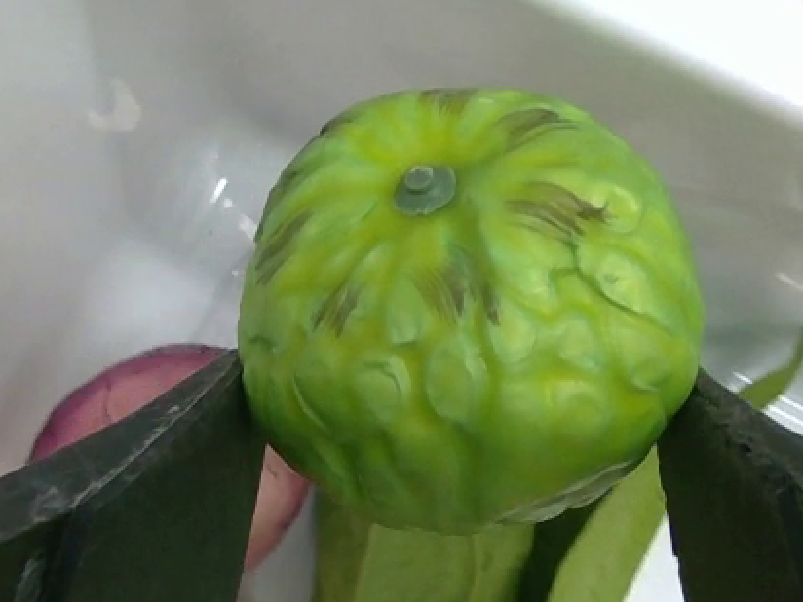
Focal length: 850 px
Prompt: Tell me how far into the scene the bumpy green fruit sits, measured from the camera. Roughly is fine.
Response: The range from the camera to the bumpy green fruit is 104 mm.

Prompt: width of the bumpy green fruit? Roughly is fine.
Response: In reality, the bumpy green fruit is 65 mm wide.

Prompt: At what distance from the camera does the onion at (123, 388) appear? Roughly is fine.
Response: The estimated depth of the onion at (123, 388) from the camera is 219 mm.

